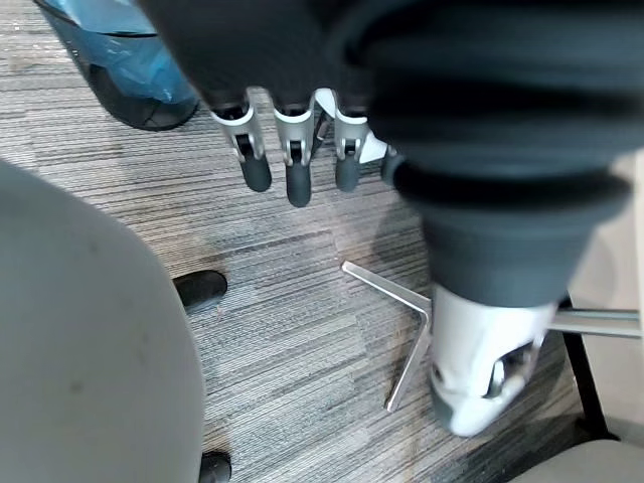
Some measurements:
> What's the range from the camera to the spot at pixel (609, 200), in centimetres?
5.8
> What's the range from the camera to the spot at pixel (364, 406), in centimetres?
64.3
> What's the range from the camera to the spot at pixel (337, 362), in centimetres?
63.2
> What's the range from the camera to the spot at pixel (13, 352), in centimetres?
8.9
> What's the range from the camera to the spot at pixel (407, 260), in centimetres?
74.5
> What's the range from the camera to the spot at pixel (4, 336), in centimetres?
8.9
